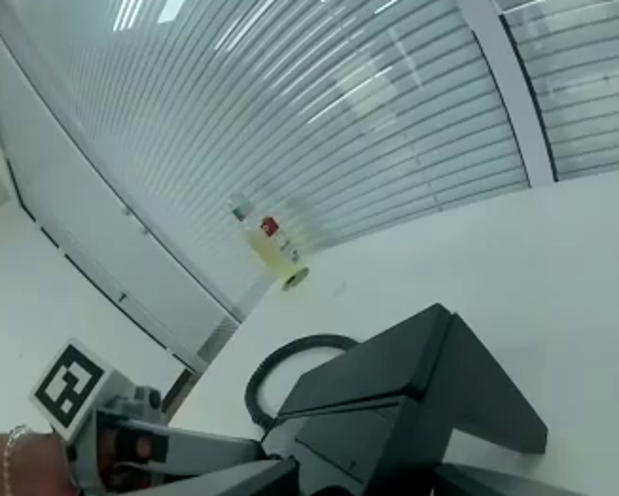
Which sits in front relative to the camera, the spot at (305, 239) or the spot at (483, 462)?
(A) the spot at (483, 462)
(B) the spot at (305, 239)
(A)
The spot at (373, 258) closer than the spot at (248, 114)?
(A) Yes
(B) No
(A)
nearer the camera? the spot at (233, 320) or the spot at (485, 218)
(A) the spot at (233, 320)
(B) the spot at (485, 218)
(B)
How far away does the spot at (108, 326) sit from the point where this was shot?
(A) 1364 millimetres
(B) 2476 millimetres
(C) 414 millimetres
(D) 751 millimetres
(B)
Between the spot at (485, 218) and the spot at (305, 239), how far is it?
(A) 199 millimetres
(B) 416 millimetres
(B)
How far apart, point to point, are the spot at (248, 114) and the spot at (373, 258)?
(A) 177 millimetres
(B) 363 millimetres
(B)
